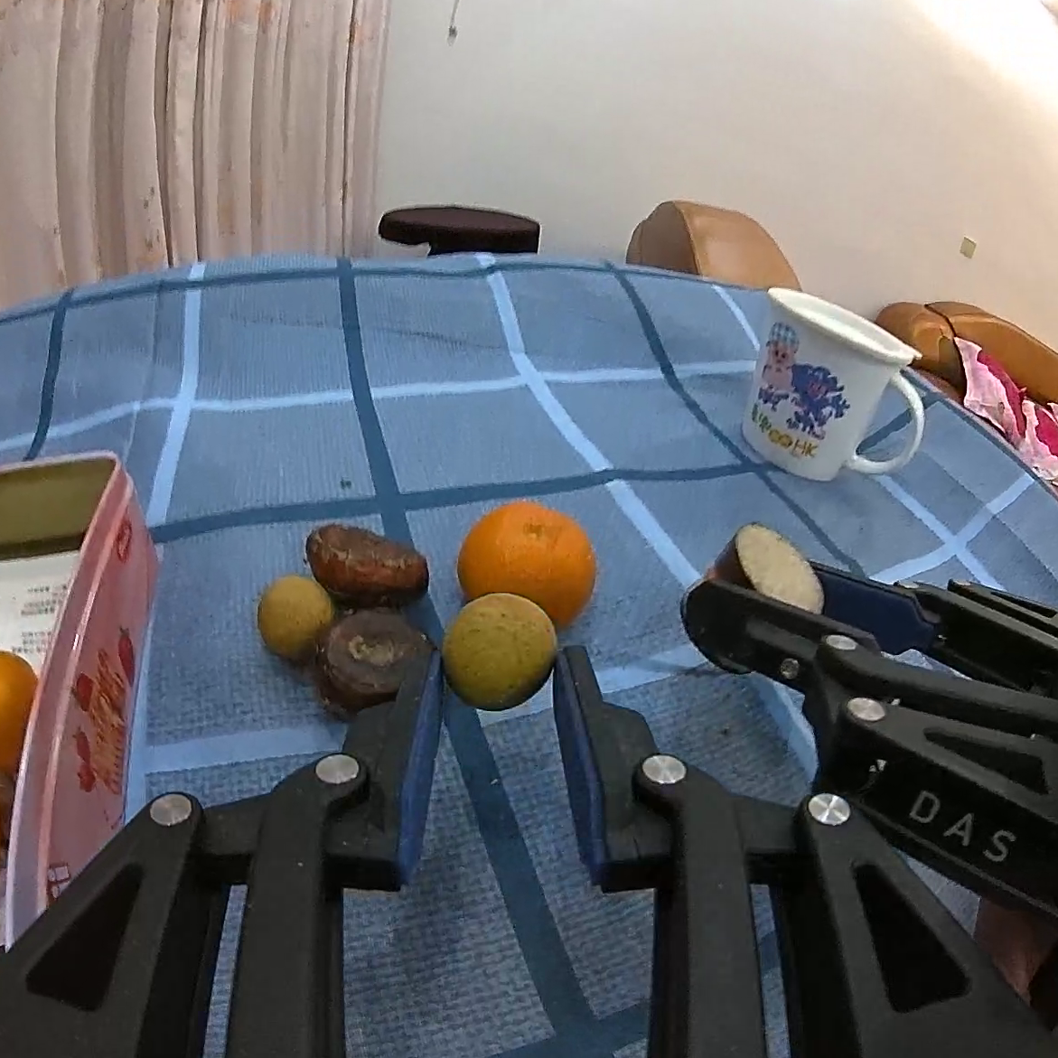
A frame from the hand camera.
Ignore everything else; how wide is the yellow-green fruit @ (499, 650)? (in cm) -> 2.4 cm
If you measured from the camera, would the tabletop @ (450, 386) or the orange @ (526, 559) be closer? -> The orange is in front.
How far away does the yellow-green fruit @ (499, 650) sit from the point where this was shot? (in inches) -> The depth is 4.4 in.
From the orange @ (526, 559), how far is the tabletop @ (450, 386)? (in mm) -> Estimated: 177 mm.
